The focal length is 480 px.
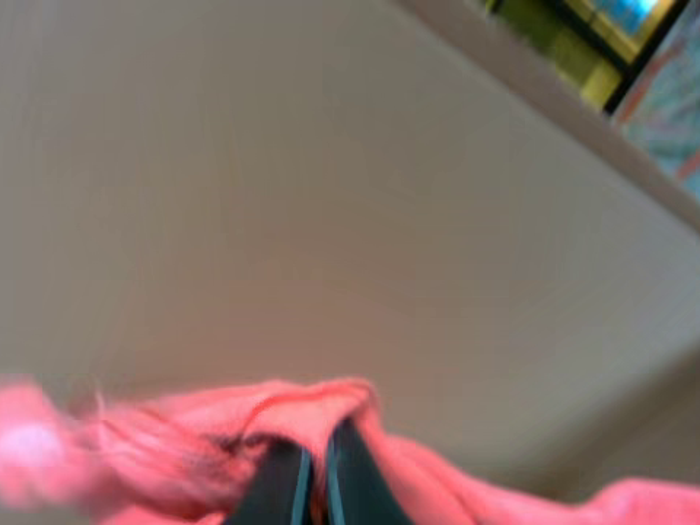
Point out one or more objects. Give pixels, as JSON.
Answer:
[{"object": "red T-shirt", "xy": [171, 435]}]

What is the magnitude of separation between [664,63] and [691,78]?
10.0 centimetres

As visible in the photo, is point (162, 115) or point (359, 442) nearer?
point (359, 442)

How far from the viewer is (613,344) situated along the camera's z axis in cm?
70.3

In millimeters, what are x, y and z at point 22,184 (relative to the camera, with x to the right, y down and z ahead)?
(-214, -51, 295)

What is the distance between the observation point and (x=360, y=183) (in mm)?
388

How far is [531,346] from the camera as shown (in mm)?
624

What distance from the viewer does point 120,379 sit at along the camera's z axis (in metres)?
0.409

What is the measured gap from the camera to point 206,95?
30.9 cm

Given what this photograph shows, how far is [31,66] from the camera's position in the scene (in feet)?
0.867

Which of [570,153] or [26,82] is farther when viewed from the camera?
[570,153]

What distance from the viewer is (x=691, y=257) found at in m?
0.643

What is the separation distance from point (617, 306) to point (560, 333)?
8.8 cm

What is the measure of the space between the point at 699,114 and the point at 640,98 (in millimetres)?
184

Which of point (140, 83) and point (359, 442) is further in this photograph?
point (140, 83)

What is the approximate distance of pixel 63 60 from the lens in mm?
269

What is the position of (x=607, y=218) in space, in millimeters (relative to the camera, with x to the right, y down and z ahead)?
(279, -48, 530)

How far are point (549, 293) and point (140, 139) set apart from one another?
471 mm
